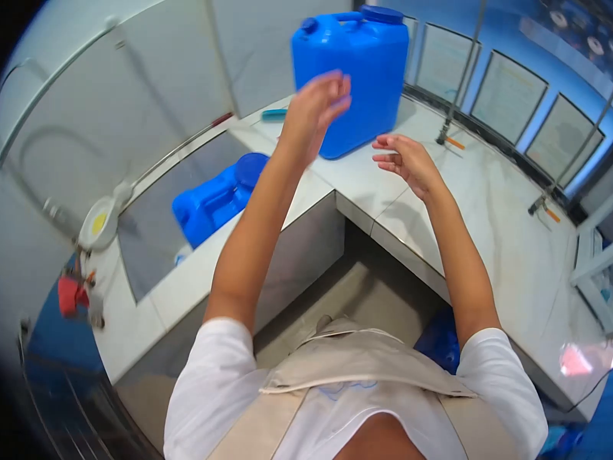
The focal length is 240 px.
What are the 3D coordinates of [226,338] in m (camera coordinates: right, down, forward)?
(-0.091, 0.117, 0.231)

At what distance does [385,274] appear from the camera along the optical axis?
1357 millimetres

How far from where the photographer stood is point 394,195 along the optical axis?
604mm

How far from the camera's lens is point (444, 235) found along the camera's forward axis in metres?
0.314

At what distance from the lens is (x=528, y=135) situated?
507mm

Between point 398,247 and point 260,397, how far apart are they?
0.492 meters

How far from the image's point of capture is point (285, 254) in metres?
0.711

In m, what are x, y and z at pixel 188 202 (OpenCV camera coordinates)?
(-0.314, -0.071, 0.568)

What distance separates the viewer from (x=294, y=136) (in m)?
0.258

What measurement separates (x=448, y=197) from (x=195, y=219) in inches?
22.46

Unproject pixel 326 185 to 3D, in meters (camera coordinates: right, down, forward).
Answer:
(0.054, -0.124, 0.648)

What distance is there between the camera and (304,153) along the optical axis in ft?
0.907

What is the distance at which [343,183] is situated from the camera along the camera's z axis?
2.117ft

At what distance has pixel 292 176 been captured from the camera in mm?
285
